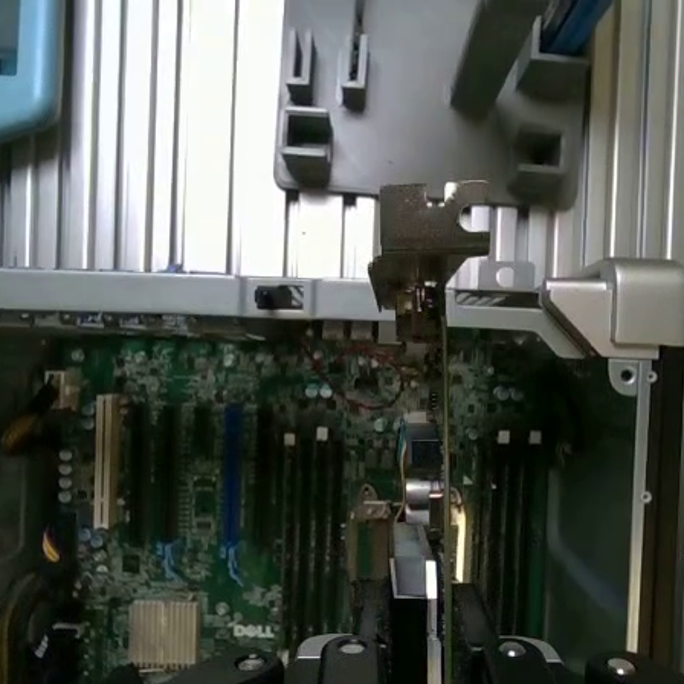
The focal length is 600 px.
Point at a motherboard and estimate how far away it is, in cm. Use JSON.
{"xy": [220, 469], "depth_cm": 39.6}
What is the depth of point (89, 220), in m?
0.412
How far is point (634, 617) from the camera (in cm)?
24.8
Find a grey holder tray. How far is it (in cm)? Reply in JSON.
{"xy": [376, 69], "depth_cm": 40.7}
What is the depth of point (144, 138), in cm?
41.2
